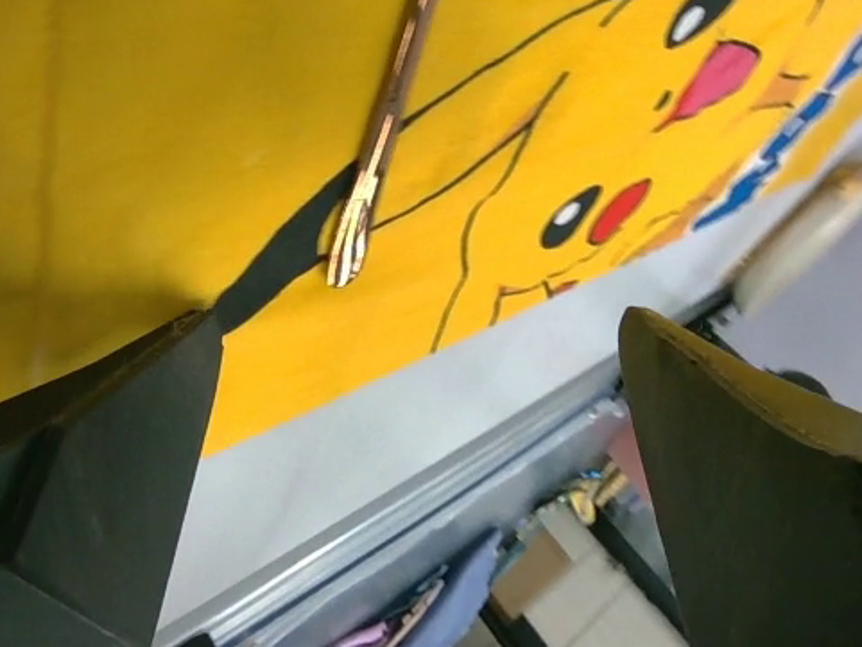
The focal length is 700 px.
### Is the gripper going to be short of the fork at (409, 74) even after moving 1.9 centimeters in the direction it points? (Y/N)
Y

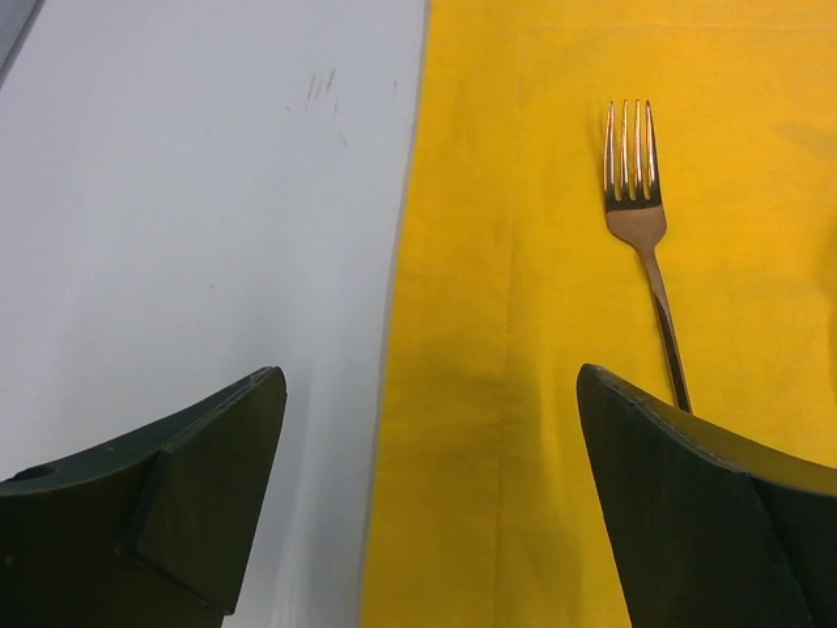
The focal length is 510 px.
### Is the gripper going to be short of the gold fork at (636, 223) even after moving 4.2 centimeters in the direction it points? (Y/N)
Y

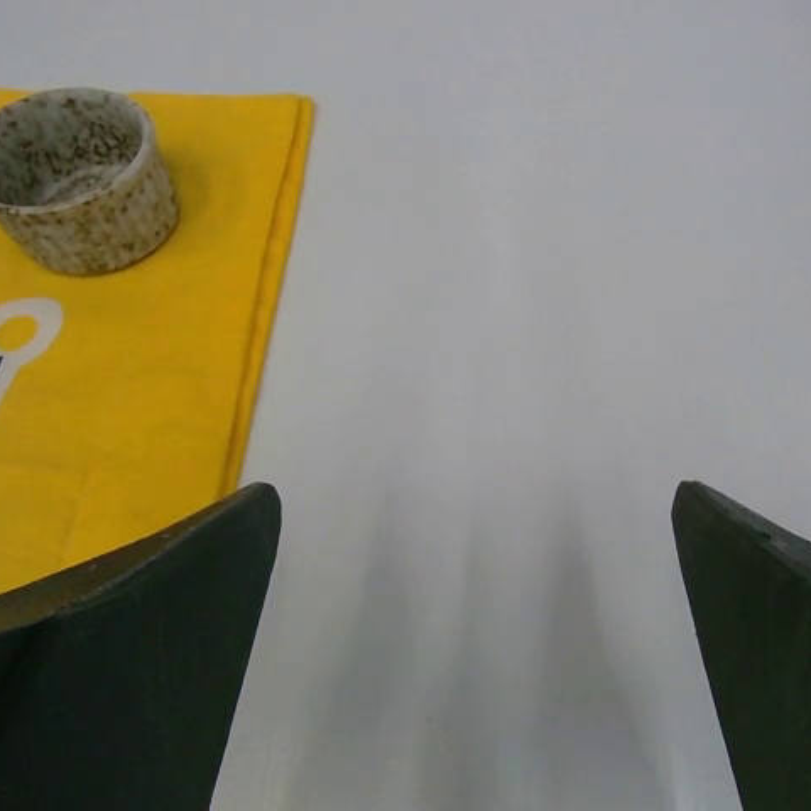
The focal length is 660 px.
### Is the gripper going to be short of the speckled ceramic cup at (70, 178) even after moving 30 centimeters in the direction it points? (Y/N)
N

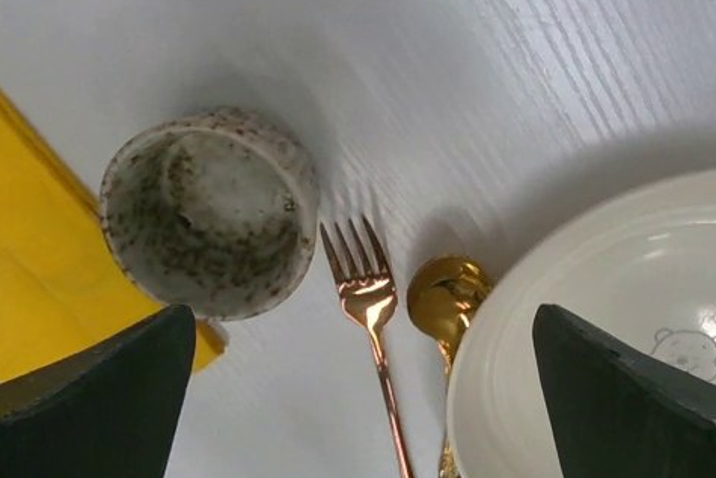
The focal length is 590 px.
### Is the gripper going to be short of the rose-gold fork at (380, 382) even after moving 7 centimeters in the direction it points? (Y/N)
N

